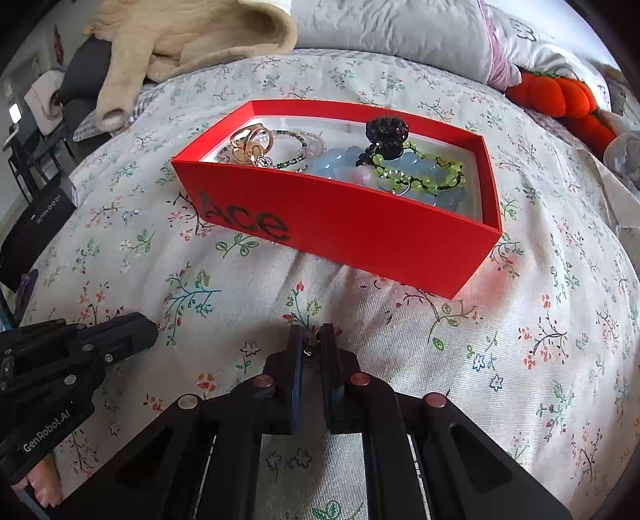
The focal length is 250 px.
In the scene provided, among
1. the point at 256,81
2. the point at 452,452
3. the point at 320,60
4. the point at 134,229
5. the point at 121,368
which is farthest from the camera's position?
the point at 256,81

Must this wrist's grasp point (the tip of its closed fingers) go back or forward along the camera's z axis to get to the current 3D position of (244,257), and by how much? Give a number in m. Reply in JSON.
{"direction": "forward", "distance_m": 0.019}

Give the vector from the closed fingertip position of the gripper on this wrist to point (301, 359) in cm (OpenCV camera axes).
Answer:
(-0.6, -0.1, -3.5)

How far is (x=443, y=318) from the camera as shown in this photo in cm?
11.2

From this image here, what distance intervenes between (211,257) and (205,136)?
0.09m

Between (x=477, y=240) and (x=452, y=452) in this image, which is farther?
(x=477, y=240)

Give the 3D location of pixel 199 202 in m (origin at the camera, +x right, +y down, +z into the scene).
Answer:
(-0.077, -0.046, 0.151)

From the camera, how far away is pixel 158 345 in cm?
11.7

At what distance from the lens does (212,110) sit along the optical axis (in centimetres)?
30.5

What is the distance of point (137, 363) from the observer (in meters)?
0.11

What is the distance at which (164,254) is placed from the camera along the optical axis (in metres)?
0.15

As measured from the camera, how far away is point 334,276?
5.34 inches

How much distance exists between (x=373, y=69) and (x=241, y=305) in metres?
0.41

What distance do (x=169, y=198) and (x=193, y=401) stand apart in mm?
177

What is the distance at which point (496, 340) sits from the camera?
10.1 cm

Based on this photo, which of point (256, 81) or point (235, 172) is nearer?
point (235, 172)

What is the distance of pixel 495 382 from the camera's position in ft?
0.30

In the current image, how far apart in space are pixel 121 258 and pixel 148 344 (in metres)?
0.08

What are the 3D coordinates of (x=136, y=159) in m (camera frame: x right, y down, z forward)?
(-0.224, -0.141, 0.229)

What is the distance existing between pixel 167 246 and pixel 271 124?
0.400 feet

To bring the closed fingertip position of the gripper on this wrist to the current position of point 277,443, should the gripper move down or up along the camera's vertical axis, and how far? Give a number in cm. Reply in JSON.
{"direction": "down", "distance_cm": 4.0}

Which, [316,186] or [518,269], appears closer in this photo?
[316,186]

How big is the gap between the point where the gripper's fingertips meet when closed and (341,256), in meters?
0.05

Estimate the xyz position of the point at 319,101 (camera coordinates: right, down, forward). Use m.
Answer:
(0.004, -0.121, 0.148)

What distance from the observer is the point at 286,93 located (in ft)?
1.10

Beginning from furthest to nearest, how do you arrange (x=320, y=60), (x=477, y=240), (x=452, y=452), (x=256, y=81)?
1. (x=256, y=81)
2. (x=320, y=60)
3. (x=477, y=240)
4. (x=452, y=452)

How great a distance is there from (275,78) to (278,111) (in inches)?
10.88
